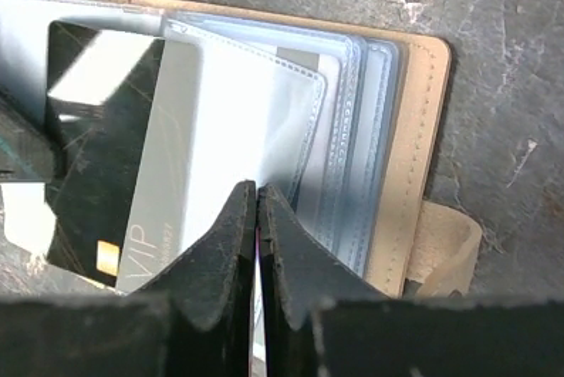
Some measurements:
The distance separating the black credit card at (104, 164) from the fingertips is 5.9 cm.
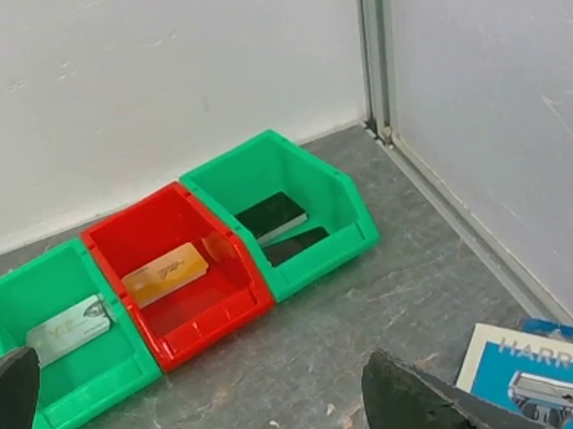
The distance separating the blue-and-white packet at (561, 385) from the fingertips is 35.5 cm.
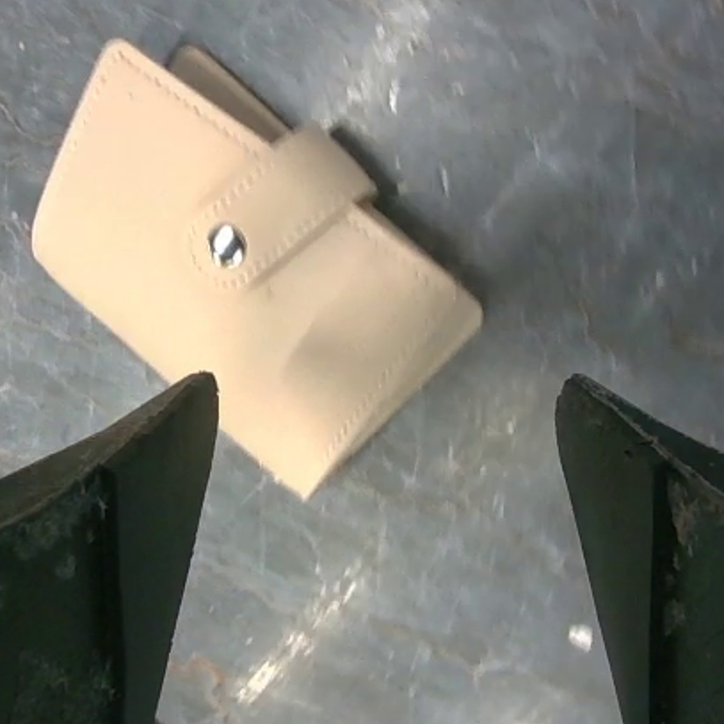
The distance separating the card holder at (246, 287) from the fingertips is 4.7 cm.
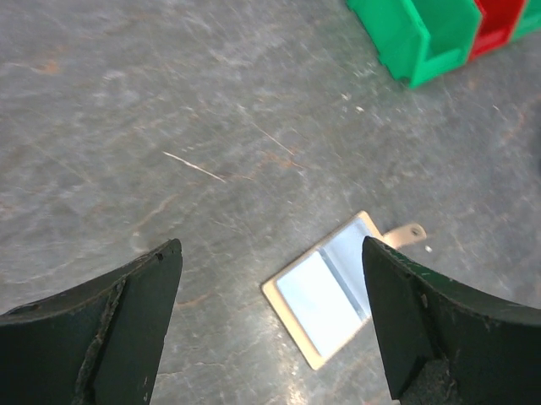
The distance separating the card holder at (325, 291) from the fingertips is 23.1 cm.
